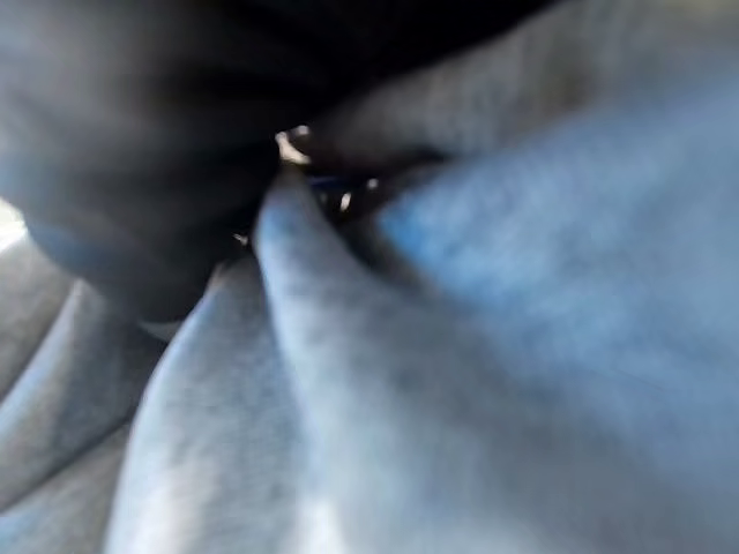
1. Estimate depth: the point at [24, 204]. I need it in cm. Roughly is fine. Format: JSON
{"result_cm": 7}
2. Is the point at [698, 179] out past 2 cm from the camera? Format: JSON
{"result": true}
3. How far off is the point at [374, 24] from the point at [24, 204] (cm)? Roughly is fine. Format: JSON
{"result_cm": 7}
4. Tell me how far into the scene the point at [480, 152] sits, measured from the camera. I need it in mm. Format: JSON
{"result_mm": 64}
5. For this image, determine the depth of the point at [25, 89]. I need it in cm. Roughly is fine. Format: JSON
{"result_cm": 5}
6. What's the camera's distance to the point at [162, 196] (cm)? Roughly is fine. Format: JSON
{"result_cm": 7}
